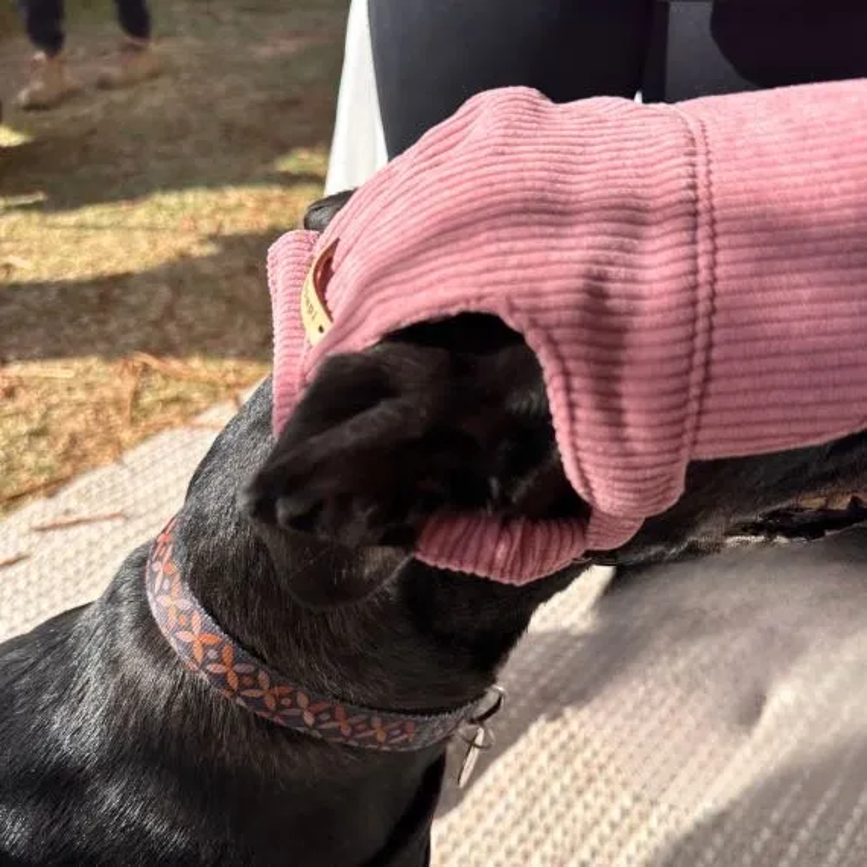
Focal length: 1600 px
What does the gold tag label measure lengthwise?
I'd put the gold tag label at 4.6cm.
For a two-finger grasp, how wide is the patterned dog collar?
2.2cm or so.
